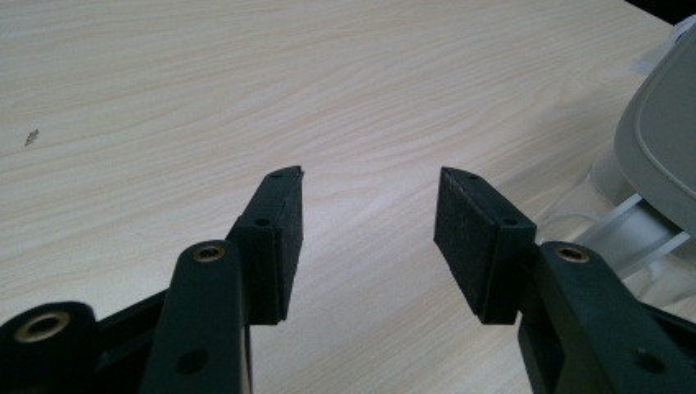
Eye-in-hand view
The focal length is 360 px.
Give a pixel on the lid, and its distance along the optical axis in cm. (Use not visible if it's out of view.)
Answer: <665, 130>, 12.3 centimetres
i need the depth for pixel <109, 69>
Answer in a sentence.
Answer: That's 28.7 centimetres.
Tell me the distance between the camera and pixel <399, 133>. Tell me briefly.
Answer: Somewhere near 28.0 centimetres.
